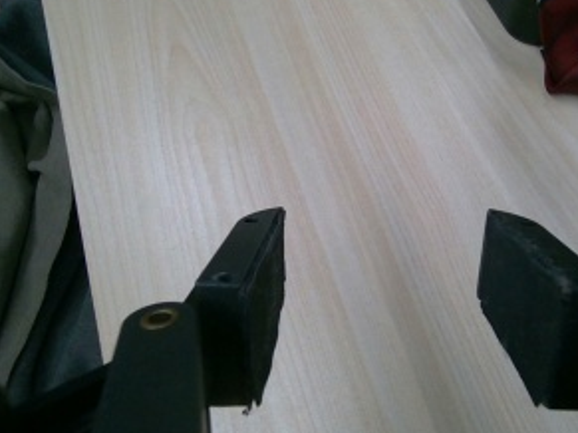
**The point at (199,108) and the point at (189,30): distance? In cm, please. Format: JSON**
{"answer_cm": 5.0}

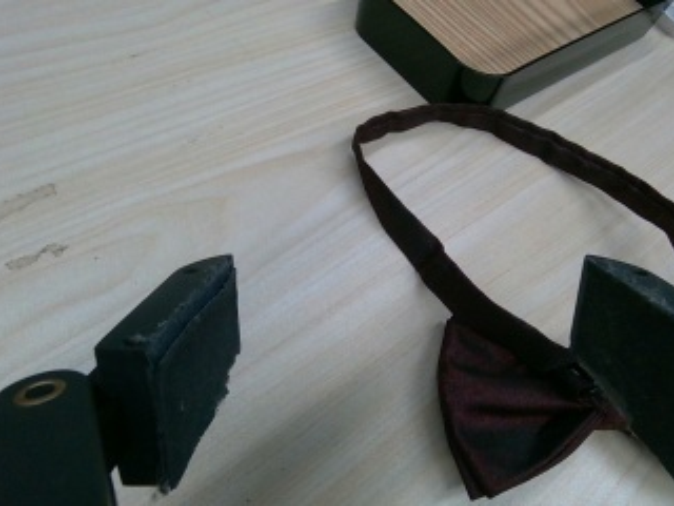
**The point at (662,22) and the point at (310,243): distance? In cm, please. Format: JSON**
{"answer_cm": 31.0}

